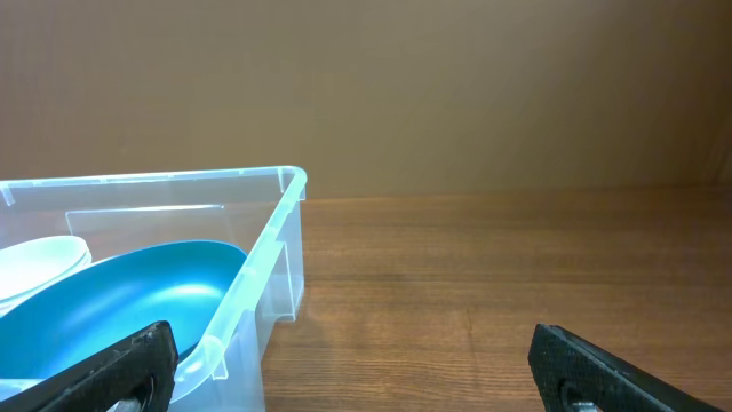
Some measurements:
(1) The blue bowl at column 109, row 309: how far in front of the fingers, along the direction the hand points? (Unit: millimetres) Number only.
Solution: 205
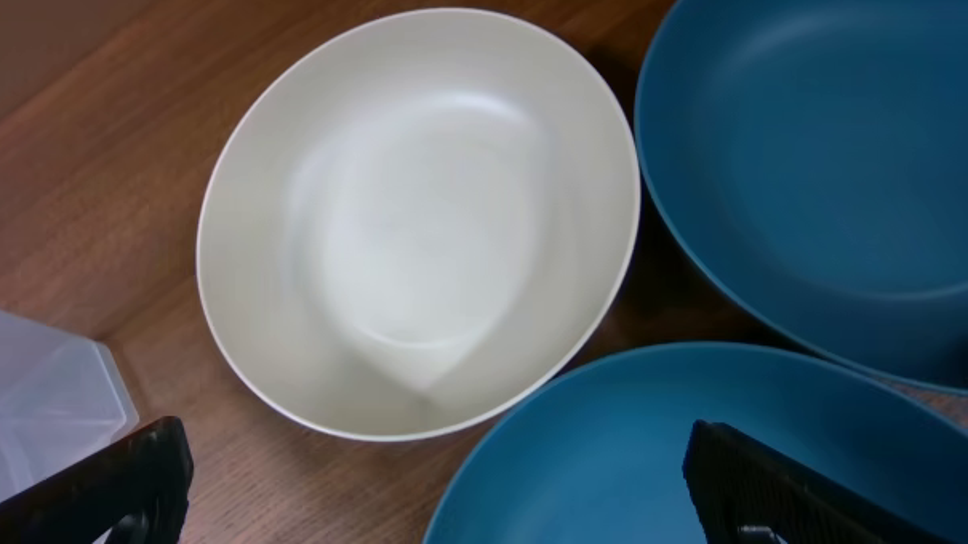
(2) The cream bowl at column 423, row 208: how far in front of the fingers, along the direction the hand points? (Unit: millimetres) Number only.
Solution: 189
